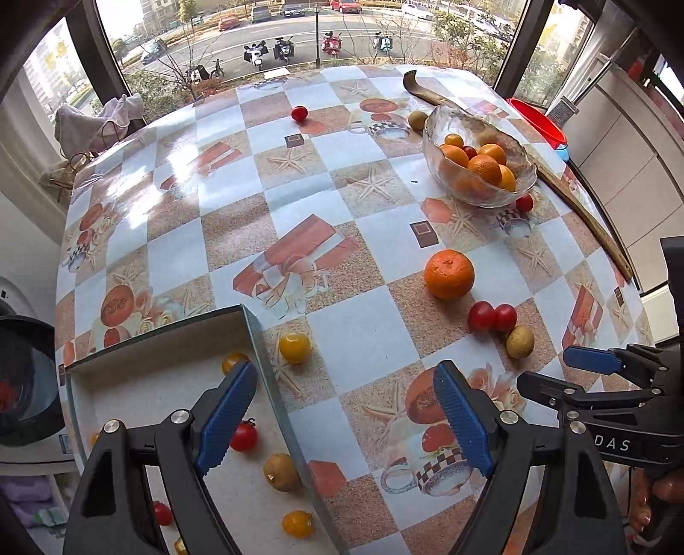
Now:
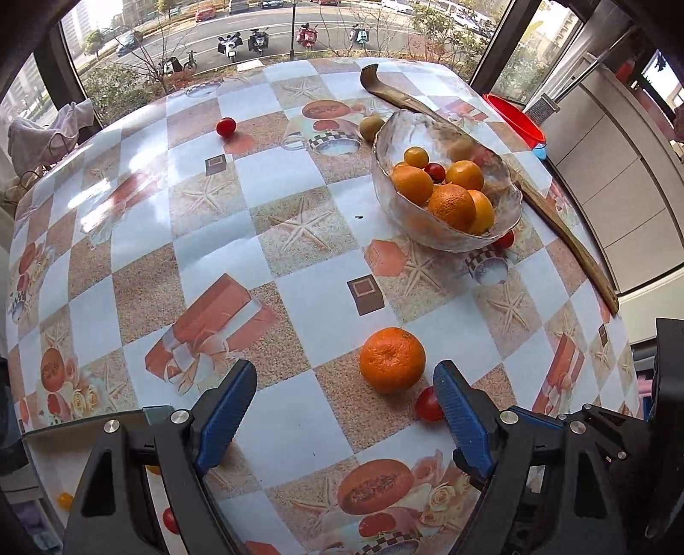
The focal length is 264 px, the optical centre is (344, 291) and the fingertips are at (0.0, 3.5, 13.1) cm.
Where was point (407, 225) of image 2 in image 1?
[452, 185]
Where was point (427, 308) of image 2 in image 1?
[470, 247]
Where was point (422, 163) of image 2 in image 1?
[459, 144]
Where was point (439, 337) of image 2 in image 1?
[481, 268]
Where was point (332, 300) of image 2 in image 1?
[399, 236]
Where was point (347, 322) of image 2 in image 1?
[412, 252]
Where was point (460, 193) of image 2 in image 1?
[489, 159]
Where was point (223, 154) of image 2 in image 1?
[299, 133]
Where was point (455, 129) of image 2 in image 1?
[482, 121]
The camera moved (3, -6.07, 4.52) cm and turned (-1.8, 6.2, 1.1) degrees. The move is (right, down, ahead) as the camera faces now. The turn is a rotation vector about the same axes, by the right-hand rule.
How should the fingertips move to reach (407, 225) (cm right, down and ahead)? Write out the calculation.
Match in image 1: (452, 185)
Lens distortion: too large to triangulate
Depth by eye ≈ 17.1 cm
Right of the camera ≈ 4.3 cm
Down from the camera ≈ -4.5 cm
From the fingertips = (right, down, depth) − fingertips = (4.3, -4.5, 17.1) − (0.0, 3.5, 13.1) = (4.3, -8.0, 4.0) cm
Would the fingertips close on that exact spot? no
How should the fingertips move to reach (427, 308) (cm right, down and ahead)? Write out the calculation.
Match in image 1: (470, 247)
Lens distortion: too large to triangulate
Depth by eye ≈ 18.1 cm
Right of the camera ≈ 5.9 cm
Down from the camera ≈ 1.2 cm
From the fingertips = (right, down, depth) − fingertips = (5.9, 1.2, 18.1) − (0.0, 3.5, 13.1) = (5.9, -2.3, 5.0) cm
Would the fingertips close on that exact spot? no
